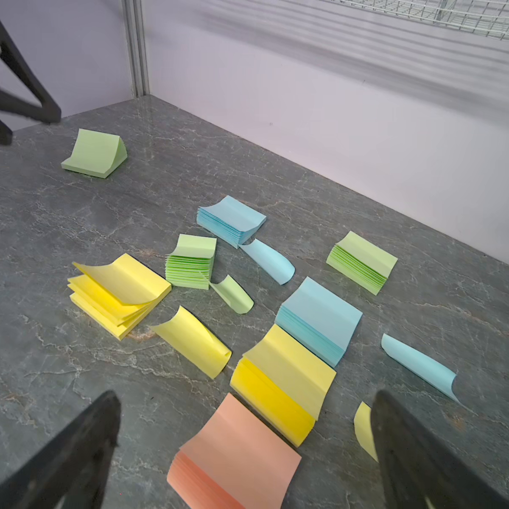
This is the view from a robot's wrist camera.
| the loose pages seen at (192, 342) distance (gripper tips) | 216 mm |
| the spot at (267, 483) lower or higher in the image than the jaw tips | lower |
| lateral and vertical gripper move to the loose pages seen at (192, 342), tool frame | left 55 mm and down 129 mm |
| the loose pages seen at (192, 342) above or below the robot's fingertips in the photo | above |
